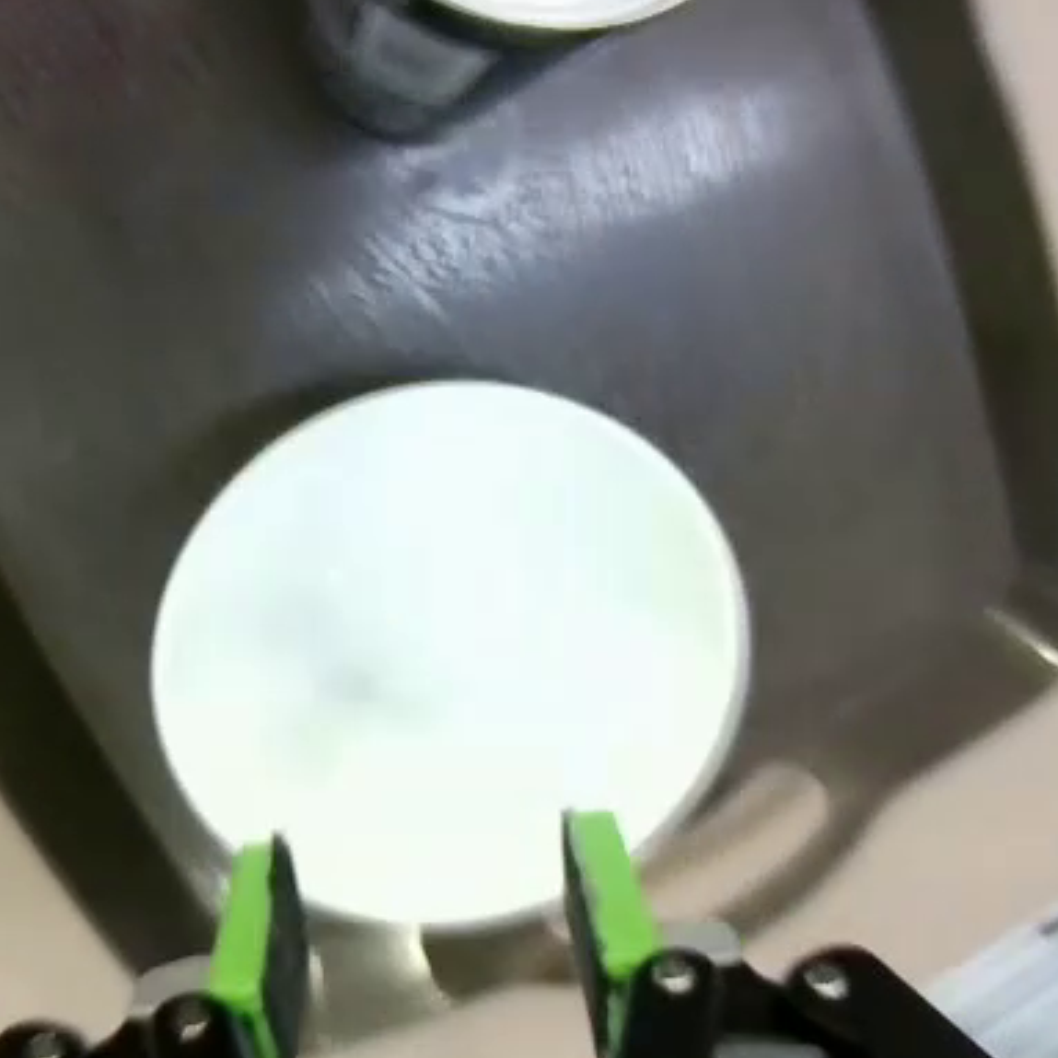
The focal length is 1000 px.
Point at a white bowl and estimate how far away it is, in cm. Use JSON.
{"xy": [451, 625], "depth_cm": 18.2}
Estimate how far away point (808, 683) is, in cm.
25.4
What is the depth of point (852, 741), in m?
0.252
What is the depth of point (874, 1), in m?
0.207
